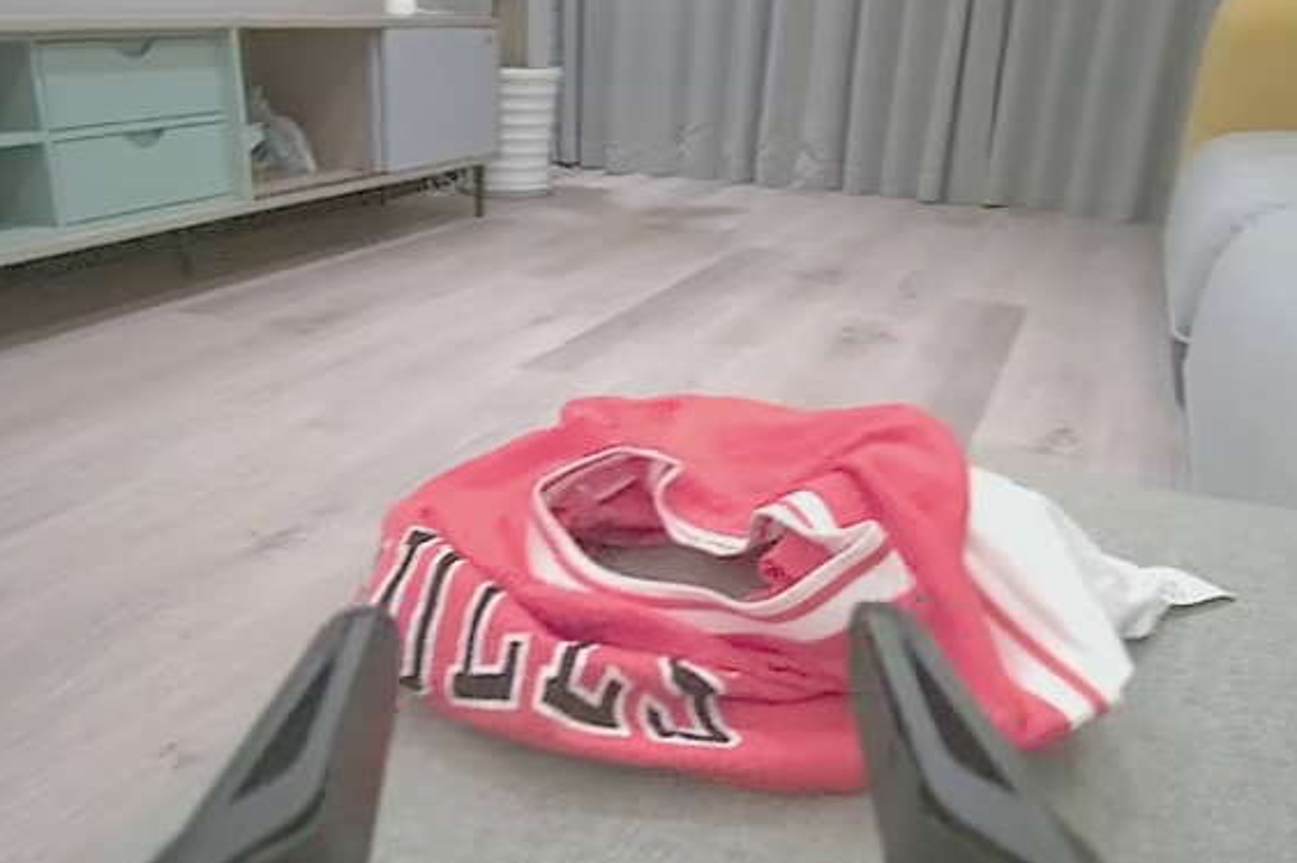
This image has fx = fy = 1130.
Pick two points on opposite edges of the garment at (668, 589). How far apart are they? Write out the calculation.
Real size ≈ 23.9 cm
Opposite edges: (371, 574), (1159, 614)
Size in pixels = √((1159 - 371)² + (614 - 574)²) = 789 px
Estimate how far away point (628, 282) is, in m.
2.445
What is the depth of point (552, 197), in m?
3.418
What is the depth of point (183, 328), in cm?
199.2
